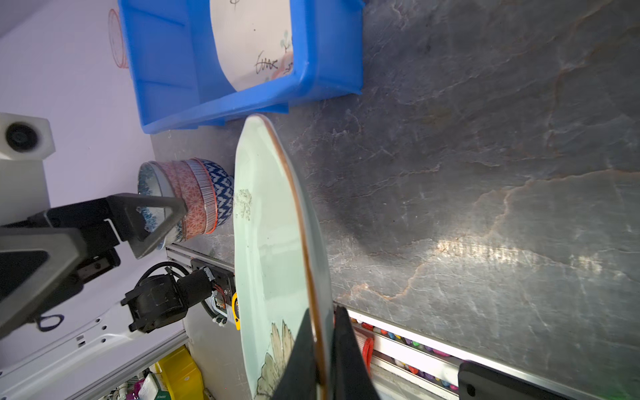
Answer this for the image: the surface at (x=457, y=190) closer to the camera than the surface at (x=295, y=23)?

Nope.

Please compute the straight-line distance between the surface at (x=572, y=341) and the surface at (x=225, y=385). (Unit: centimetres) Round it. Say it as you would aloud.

Seventy-three centimetres.

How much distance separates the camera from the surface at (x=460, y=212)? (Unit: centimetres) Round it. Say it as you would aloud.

Eighteen centimetres.

